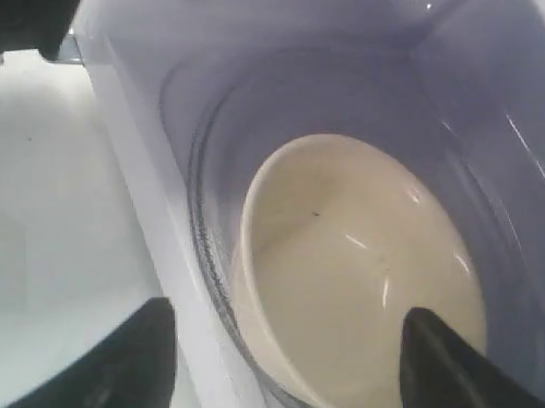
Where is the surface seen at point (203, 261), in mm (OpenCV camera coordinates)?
(-35, 29, 276)

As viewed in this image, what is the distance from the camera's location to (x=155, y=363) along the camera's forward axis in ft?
0.333

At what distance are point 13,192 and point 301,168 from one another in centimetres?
15.2

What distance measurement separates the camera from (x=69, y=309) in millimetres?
276

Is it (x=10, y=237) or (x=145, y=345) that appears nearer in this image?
(x=145, y=345)

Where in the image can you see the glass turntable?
(203, 237)

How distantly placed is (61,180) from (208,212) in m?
0.086

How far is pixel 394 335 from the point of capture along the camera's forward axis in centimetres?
27.4

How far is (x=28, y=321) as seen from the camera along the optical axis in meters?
0.263

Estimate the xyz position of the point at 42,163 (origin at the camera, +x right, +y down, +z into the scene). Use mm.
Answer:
(-128, -23, 306)

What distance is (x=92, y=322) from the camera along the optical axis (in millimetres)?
279

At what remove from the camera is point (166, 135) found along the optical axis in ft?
0.991

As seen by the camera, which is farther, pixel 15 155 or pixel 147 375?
pixel 15 155

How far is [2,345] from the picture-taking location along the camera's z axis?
25.2cm

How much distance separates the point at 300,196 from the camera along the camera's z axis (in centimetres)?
27.4

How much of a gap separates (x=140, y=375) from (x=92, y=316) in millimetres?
202

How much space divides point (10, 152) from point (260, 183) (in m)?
0.153
